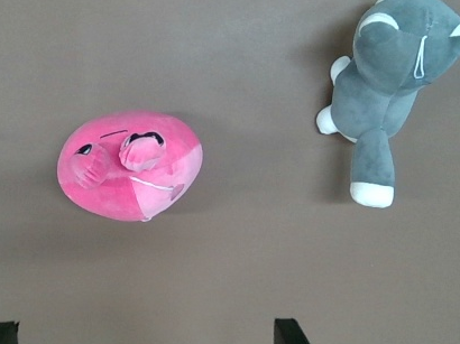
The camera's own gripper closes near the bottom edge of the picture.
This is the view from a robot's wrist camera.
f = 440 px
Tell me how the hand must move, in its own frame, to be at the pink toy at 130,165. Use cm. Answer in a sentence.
In the gripper frame, the offset from the fingertips to the pink toy at 130,165 is 3.4 cm left, 2.9 cm up and 30.7 cm forward.
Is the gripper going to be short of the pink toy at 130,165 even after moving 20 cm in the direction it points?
yes
